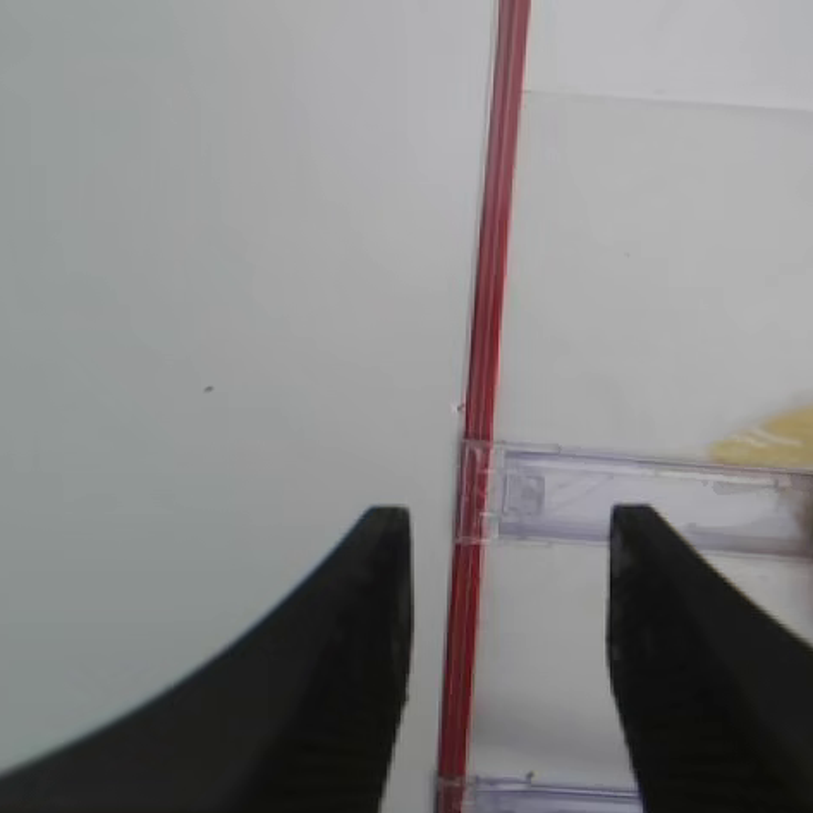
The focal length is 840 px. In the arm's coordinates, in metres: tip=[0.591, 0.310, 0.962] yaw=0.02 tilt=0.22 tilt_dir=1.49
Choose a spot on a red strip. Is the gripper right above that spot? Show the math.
Red strip: pixel (452, 748)
Where the gripper would land: (491, 371)
Offset right in the image ≈ -0.017 m
Offset up in the image ≈ -0.150 m
Image right, in the arm's axes = (cos(yaw), sin(yaw)) = (cos(0.02), sin(0.02)) = (1.000, 0.020)
Image up, in the arm's axes = (-sin(yaw), cos(yaw)) = (-0.020, 1.000)
Move = offset right * image right + offset up * image up = -0.017 * (1.000, 0.020) + (-0.150) * (-0.020, 1.000) = (-0.014, -0.150) m
New position = tip + move = (0.591, 0.310) + (-0.014, -0.150) = (0.577, 0.160) m
Length of the move = sqrt((-0.014)^2 + (-0.150)^2) = 0.151 m
Lined up (within 0.02 m)? 0.151 >= 0.02, so no
